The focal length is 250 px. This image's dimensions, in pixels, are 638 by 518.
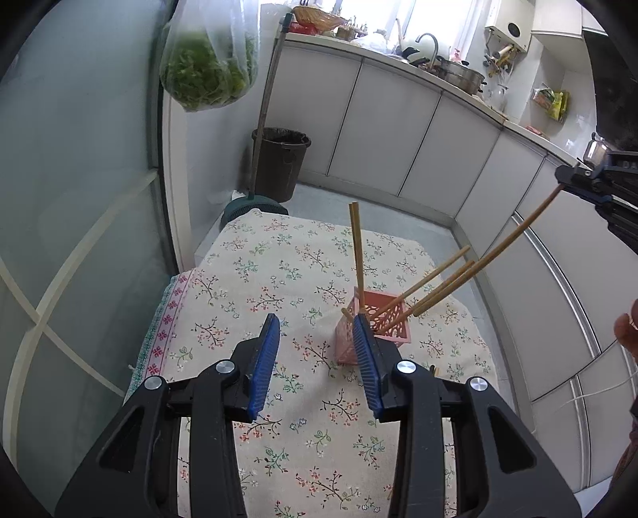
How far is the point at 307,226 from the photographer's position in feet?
1.812

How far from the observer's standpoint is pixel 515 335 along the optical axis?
0.701m

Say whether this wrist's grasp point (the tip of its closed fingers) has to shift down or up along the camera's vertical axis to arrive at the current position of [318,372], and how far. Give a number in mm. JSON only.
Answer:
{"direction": "down", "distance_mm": 127}

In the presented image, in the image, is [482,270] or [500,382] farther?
[482,270]

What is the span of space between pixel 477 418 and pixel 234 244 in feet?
1.579

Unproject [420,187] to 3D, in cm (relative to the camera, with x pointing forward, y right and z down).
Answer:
(122.3, 55.6, -40.1)

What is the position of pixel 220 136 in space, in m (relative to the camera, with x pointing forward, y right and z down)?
(0.692, -0.325, -0.411)

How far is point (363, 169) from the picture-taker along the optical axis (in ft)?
3.909

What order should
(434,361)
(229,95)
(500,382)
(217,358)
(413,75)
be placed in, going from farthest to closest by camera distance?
(413,75) > (500,382) > (434,361) > (217,358) > (229,95)

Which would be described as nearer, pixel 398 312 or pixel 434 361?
pixel 398 312

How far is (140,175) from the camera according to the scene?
25.4 centimetres

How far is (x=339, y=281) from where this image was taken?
457mm

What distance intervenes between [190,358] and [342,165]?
113.1 cm

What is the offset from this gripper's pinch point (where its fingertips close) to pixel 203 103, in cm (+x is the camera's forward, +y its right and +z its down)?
(3.8, -10.3, -17.5)

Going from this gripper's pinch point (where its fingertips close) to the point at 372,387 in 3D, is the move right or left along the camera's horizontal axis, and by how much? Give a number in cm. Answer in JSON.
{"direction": "right", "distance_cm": 1.8}

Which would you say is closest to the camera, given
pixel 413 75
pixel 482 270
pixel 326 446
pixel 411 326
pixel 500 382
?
pixel 326 446

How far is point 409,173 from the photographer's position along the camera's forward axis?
1.171 meters

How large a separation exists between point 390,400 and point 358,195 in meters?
1.313

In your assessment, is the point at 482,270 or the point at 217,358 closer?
the point at 217,358

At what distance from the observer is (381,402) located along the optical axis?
0.210ft

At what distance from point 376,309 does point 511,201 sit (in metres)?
1.001

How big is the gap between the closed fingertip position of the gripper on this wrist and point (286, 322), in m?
0.255

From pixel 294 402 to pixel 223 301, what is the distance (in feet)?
0.639

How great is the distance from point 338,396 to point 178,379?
0.730ft

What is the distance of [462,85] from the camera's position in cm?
92.3

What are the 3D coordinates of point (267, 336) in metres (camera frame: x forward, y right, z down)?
(0.107, -0.023, 0.034)

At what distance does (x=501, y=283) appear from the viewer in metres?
0.857
